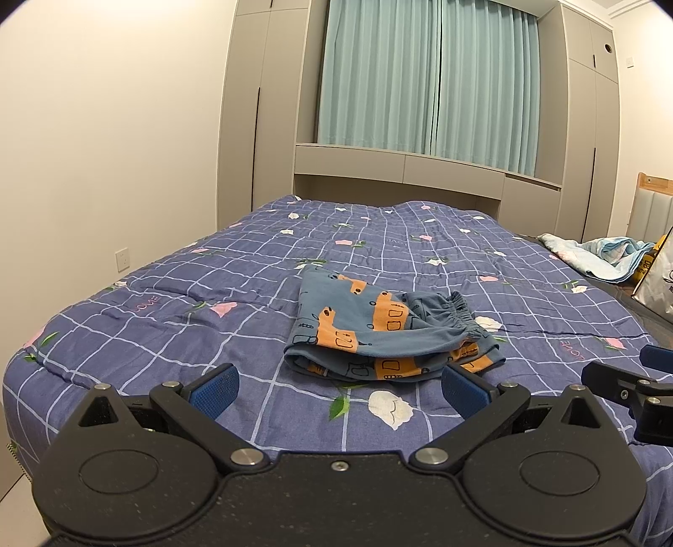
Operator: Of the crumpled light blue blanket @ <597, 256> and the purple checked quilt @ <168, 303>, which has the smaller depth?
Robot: That would be the purple checked quilt.
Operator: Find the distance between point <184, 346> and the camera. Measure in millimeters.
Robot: Point <184, 346> sits about 310 mm away.
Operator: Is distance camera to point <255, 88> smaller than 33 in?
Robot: No
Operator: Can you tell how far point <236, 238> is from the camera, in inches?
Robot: The camera is 28.8 in from point <236, 238>.
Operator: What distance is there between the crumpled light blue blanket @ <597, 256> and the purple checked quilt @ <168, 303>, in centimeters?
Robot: The distance is about 147.6 cm.
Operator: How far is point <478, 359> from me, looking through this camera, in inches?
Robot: Around 12.3 in.
